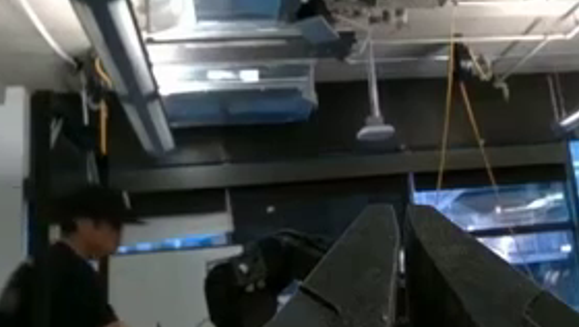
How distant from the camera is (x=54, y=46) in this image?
3935mm

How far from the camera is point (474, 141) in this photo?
15.947 feet

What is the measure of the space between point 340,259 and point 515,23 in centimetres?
436.7

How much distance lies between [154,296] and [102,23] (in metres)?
2.333

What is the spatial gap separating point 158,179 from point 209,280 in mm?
4117

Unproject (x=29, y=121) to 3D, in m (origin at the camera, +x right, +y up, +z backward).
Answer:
(-1.636, 0.275, -4.452)

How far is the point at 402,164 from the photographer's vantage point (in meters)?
4.825

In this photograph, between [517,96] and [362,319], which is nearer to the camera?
[362,319]

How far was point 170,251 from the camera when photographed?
4.699 m

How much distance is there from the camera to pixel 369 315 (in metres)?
0.071

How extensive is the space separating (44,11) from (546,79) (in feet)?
11.482

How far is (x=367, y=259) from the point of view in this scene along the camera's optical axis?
0.277ft

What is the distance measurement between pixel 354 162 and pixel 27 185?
2.129m

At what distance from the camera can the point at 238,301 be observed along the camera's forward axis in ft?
2.546

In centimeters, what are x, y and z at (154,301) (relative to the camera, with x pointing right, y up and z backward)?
(-87.7, -89.7, -460.9)

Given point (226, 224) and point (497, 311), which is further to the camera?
point (226, 224)

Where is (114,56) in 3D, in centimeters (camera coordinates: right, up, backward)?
(-77.4, 47.9, -309.0)

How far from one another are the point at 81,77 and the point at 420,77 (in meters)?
2.355

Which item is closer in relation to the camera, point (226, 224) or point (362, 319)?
point (362, 319)

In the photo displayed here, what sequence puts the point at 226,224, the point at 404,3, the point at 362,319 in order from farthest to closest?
1. the point at 226,224
2. the point at 404,3
3. the point at 362,319

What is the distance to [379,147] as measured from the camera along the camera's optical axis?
4.862 m

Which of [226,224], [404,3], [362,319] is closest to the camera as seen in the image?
[362,319]

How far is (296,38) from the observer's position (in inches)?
152.78
